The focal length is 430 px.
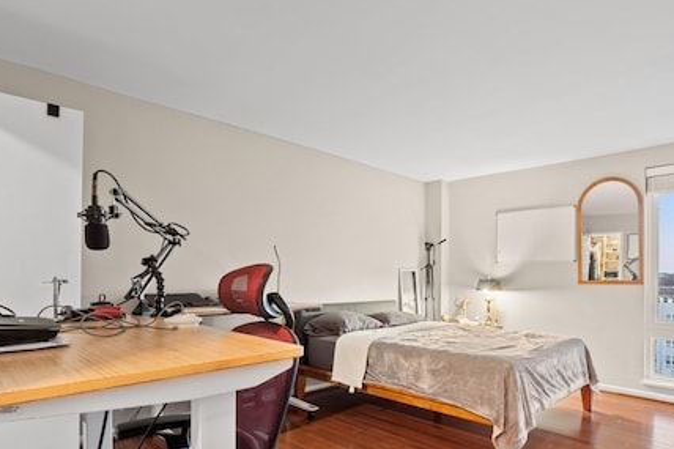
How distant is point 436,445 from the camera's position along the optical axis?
292cm

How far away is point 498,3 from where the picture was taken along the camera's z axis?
2.16 metres

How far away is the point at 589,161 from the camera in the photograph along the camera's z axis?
4626mm

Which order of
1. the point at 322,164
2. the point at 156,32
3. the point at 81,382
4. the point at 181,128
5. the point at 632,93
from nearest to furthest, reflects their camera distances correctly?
the point at 81,382 → the point at 156,32 → the point at 632,93 → the point at 181,128 → the point at 322,164

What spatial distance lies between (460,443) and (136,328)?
2515mm

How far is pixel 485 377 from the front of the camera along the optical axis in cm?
272

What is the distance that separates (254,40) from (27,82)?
5.12 ft

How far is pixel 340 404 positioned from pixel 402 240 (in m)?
2.38

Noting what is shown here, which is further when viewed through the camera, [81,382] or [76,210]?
[76,210]

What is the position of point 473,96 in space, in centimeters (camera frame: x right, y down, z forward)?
(101, -92, 319)

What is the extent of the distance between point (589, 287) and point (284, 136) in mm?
3597

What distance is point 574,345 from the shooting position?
3375 millimetres

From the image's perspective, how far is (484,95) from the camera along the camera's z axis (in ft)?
10.4

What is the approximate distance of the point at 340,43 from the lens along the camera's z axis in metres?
2.58

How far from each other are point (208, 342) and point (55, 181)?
2138 mm

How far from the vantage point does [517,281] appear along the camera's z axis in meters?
5.10

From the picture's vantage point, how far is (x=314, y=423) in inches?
136

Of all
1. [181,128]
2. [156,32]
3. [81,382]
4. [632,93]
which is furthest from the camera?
[181,128]

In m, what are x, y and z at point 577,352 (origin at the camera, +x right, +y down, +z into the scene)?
(2.01, 1.07, 3.36)

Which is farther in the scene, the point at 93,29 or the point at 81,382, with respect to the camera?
the point at 93,29

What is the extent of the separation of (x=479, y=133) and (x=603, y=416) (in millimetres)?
2740

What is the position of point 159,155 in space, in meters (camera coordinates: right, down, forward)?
(-1.35, -0.51, 3.51)

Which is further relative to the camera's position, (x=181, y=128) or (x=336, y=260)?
(x=336, y=260)
